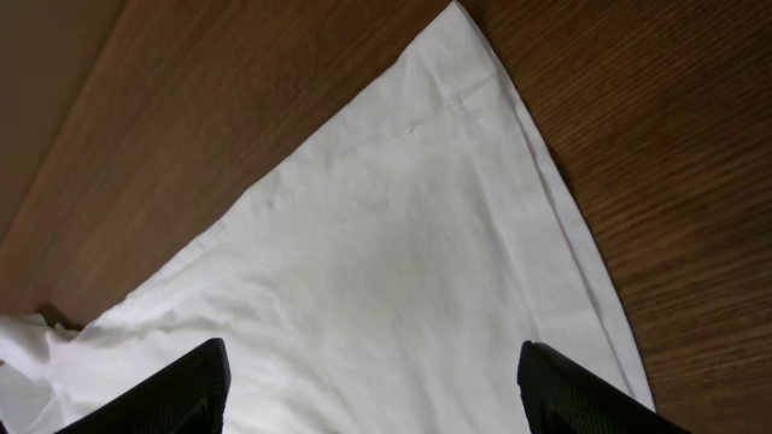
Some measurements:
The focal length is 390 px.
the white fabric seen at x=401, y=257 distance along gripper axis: 0.11 meters
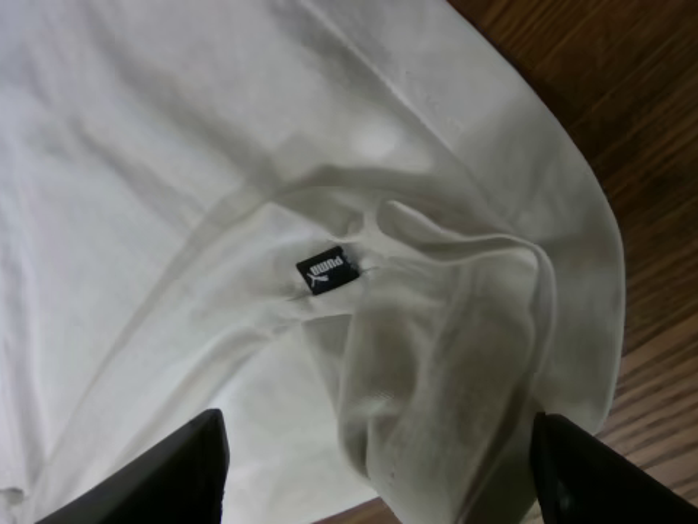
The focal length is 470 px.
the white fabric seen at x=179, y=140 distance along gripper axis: 0.10 meters
